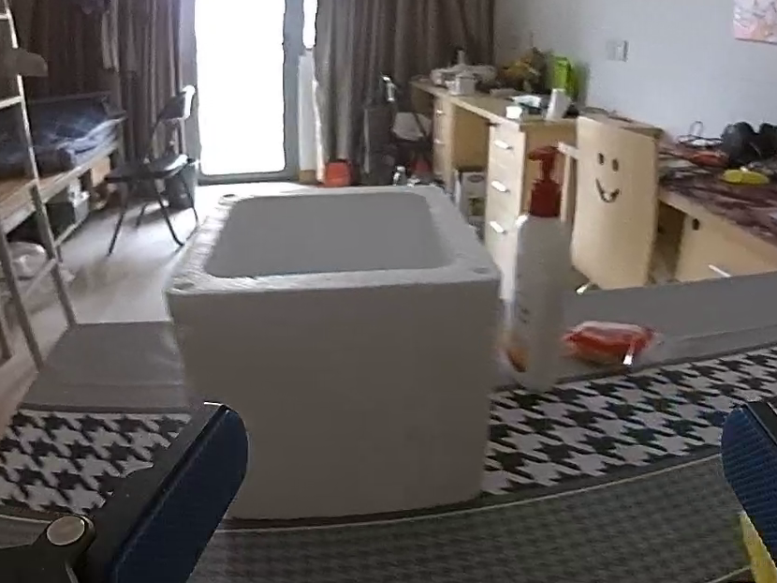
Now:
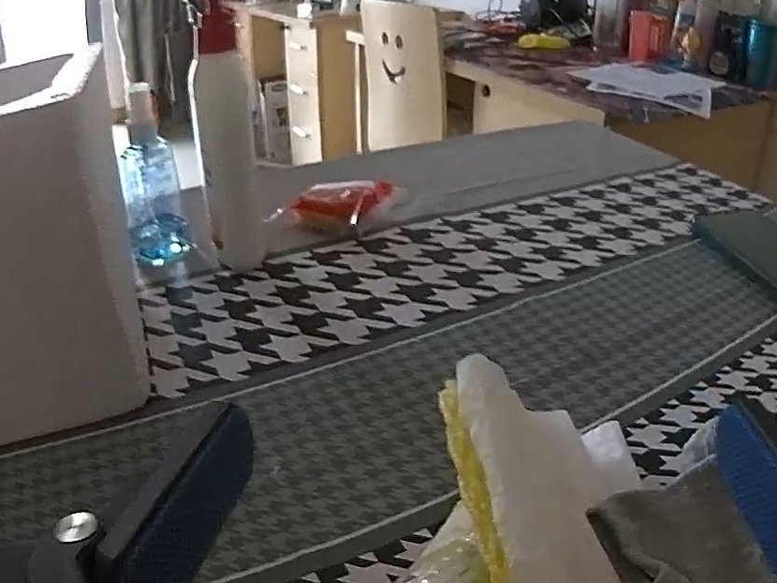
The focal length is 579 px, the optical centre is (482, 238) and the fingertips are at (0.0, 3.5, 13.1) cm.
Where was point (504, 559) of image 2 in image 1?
out of view
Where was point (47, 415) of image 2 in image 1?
[393, 499]
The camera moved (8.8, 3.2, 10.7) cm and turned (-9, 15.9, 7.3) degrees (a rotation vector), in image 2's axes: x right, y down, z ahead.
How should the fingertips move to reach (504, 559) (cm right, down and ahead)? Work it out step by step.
Match in image 1: out of view, so can't triangulate
Depth by eye ≈ 14.5 cm
Right of the camera ≈ 0.6 cm
Down from the camera ≈ 9.0 cm
From the fingertips = (right, down, depth) - fingertips = (0.6, 9.0, 14.5) - (0.0, 3.5, 13.1) = (0.6, 5.5, 1.4) cm
Would the fingertips close on that exact spot? no
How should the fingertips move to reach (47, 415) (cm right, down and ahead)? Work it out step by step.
Match in image 1: (393, 499)
Lens distortion: too large to triangulate
Depth by eye ≈ 21.6 cm
Right of the camera ≈ -21.5 cm
Down from the camera ≈ 8.7 cm
From the fingertips = (right, down, depth) - fingertips = (-21.5, 8.7, 21.6) - (0.0, 3.5, 13.1) = (-21.5, 5.2, 8.5) cm
Would the fingertips close on that exact spot? no
